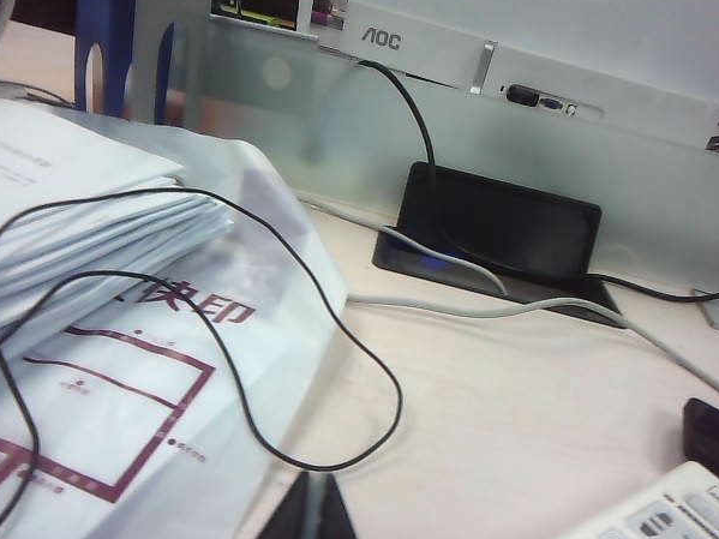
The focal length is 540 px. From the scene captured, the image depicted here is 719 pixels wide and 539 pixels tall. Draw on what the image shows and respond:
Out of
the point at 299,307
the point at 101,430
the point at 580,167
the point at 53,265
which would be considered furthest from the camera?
the point at 580,167

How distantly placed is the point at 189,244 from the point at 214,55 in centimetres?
32.2

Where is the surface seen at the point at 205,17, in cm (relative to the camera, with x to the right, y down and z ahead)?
(-16.7, -27.4, 59.5)

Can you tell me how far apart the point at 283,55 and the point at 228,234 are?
265 mm

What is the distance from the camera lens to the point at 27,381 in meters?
0.282

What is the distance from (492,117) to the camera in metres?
0.611

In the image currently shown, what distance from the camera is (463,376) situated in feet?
1.368

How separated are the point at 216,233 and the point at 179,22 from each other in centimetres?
25.9

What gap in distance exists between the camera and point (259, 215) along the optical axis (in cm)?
45.3

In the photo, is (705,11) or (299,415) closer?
(299,415)

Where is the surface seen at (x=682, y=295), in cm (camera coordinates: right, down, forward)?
(38.5, 3.1, 64.7)

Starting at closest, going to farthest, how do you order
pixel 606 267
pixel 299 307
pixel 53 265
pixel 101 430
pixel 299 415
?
pixel 101 430 < pixel 53 265 < pixel 299 415 < pixel 299 307 < pixel 606 267

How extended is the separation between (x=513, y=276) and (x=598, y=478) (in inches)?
11.35

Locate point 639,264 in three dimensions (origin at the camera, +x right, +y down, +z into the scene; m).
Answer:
(0.345, -0.006, 0.669)

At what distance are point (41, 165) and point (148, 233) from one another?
105 millimetres

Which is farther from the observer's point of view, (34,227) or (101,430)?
(34,227)

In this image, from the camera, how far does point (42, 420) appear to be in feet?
0.870

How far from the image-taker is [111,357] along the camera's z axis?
31.1 centimetres

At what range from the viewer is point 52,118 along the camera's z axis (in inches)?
18.30

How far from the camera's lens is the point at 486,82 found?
76.4 cm

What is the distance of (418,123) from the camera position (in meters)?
0.595

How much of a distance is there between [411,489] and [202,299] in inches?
7.26

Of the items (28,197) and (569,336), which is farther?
(569,336)
